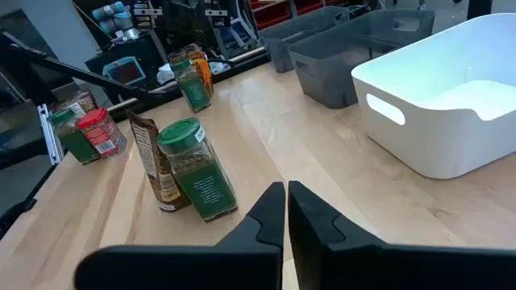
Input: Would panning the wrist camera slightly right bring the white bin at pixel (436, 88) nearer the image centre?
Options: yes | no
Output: yes
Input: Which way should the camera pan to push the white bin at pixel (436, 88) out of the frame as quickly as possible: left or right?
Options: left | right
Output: left
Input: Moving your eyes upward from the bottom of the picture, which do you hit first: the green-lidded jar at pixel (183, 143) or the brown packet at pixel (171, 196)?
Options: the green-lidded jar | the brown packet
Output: the brown packet
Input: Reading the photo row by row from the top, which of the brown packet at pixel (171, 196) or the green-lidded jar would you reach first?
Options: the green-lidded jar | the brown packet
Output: the green-lidded jar
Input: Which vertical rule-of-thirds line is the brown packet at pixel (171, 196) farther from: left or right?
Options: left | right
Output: right
